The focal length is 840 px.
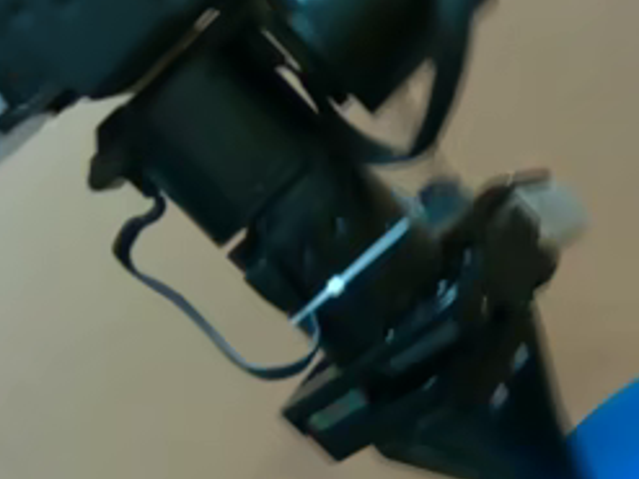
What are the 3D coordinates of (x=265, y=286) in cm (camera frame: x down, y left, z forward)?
(1.5, 1.7, 27.5)

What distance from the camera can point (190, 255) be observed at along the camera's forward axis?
96.3 cm

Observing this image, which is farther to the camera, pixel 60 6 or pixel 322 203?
pixel 322 203

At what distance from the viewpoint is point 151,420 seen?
972 mm

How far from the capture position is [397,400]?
267mm

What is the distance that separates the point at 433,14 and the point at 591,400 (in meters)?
0.594

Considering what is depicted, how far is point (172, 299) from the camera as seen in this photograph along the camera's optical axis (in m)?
0.937

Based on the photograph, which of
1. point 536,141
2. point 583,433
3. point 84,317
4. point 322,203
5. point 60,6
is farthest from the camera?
point 84,317

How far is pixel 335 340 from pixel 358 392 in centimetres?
1.9

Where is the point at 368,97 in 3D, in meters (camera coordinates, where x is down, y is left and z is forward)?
(-0.045, -0.016, 0.267)

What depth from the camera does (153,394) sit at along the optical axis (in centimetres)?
97.1

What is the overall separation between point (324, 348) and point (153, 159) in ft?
0.263

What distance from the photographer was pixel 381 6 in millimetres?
252

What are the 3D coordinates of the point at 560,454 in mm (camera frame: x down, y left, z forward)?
(76, -85, 287)

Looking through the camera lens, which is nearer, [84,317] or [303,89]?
[303,89]

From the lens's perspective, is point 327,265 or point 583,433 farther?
point 583,433

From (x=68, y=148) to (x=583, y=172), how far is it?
0.530 meters

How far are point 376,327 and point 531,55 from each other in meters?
0.558

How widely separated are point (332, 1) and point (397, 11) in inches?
0.79

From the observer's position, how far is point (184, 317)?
3.198ft

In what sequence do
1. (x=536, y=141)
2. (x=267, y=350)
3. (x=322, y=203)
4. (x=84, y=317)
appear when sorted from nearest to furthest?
(x=322, y=203), (x=536, y=141), (x=84, y=317), (x=267, y=350)

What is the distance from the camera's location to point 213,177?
0.265 m

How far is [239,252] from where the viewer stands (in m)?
0.276
